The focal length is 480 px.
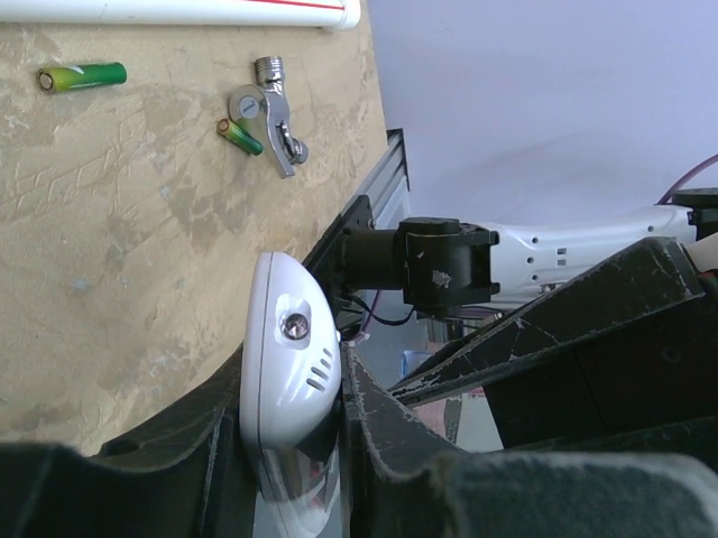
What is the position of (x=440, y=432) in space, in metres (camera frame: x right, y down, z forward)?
(0.133, 0.271, 0.804)

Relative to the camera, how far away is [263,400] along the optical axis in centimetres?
9.0

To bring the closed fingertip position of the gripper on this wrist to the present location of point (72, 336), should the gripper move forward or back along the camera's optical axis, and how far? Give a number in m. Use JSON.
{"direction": "forward", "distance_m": 0.063}

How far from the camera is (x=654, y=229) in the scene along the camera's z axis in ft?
1.492

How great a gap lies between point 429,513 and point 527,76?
0.693 m

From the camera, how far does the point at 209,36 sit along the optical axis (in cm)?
30.3

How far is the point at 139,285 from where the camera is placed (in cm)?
24.9

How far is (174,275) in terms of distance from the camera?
0.274 m

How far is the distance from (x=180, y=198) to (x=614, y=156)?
1.958ft

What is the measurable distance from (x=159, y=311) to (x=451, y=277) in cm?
26.2

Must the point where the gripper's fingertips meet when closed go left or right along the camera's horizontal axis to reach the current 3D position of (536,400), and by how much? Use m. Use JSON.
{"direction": "right", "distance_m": 0.079}

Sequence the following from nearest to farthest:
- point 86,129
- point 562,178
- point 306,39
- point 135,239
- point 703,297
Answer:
point 703,297 < point 86,129 < point 135,239 < point 306,39 < point 562,178

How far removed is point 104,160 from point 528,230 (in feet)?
1.187

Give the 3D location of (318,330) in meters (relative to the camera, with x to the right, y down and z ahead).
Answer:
(-0.009, 0.013, 0.100)

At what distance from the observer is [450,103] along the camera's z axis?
687mm

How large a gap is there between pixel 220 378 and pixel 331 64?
17.52 inches

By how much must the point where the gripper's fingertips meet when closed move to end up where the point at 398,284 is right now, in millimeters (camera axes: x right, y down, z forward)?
(56, -10, 333)

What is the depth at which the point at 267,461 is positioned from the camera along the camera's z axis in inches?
3.74

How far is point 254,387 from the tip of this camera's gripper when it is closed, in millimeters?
57

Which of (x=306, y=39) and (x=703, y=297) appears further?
(x=306, y=39)

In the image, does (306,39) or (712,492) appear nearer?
(712,492)

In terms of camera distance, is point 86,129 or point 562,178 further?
point 562,178

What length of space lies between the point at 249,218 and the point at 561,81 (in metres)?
0.486

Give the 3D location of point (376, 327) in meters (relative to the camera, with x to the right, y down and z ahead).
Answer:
(0.021, 0.076, 0.626)

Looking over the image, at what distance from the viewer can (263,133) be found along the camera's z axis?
320 mm

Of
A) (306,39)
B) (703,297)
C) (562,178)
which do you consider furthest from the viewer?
(562,178)

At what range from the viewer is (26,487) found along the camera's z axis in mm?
31
